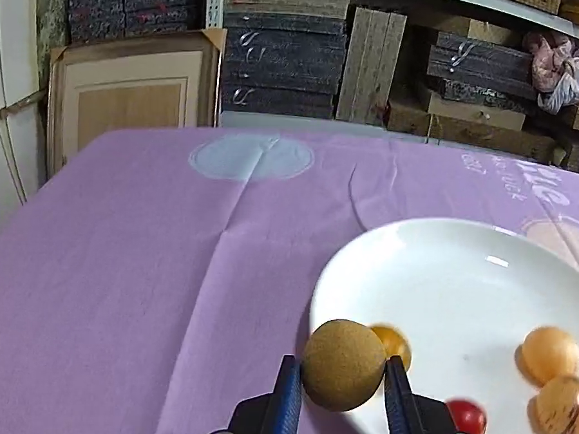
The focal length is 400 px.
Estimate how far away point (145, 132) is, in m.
0.538
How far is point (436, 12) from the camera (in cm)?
109.8
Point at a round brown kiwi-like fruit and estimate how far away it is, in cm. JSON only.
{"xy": [341, 383], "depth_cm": 11.7}
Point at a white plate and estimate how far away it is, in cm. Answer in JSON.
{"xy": [470, 267], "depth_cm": 34.1}
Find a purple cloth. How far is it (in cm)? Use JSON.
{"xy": [115, 280], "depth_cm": 29.4}
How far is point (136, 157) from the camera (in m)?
0.471
